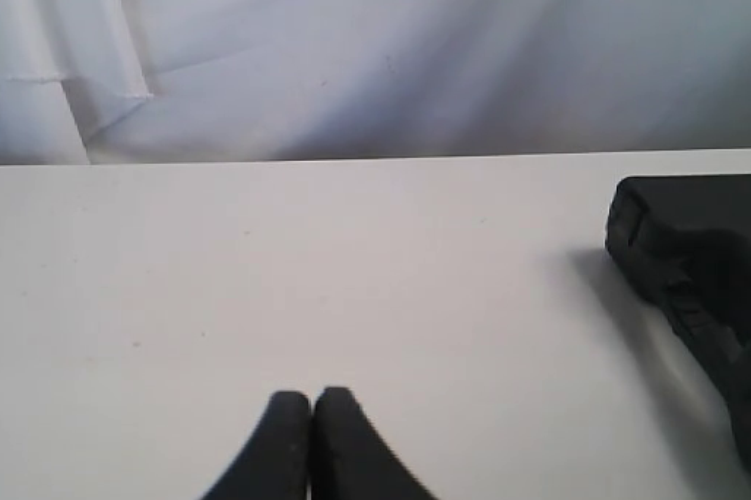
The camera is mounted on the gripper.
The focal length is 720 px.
What's the distance from the claw tips to the case @ 704,258? A rough figure will do.
Estimated at 39 centimeters.
